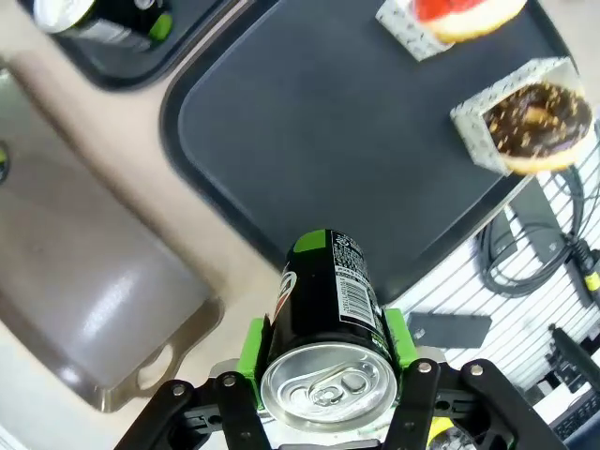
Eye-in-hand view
So how far is pixel <97, 265> from the drink can near <328, 320>? Use a full sentence. distance from pixel <97, 265> to the drink can near <328, 320> is roughly 11.2 inches
Of the drink can near <328, 320> and pixel <97, 265>, which sits deeper in the scene? Use a full sentence. Comparing the drink can near <328, 320> with pixel <97, 265>, the object at greater depth is pixel <97, 265>.
From this vantage point, how far off is pixel <301, 57>? Use a full sentence. Pixel <301, 57> is at a depth of 9.5 inches.
Compute the depth of pixel <195, 316> in camera coordinates. Use a full sentence. Measured from the camera, pixel <195, 316> is 12.5 inches away.
Taking depth into account, what's the distance between pixel <43, 153> and pixel <76, 268>? Use a full sentence. The real-world distance between pixel <43, 153> and pixel <76, 268> is approximately 5.0 inches.
Is pixel <400, 206> out past 6 inches from the camera? Answer yes or no. Yes
the depth at pixel <43, 153>? Use a full sentence. In this image, the depth of pixel <43, 153> is roughly 10.4 inches.
